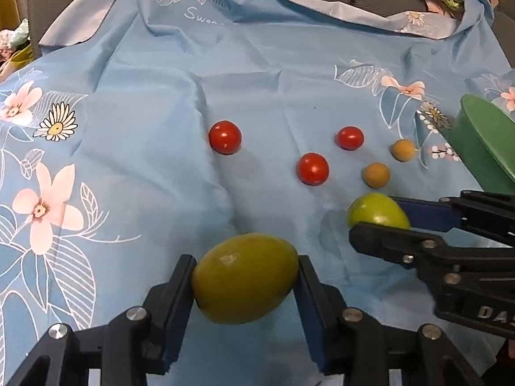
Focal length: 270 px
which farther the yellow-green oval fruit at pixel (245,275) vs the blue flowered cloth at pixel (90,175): the blue flowered cloth
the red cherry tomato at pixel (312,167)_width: 2.9 centimeters
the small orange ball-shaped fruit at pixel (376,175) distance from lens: 23.8 centimeters
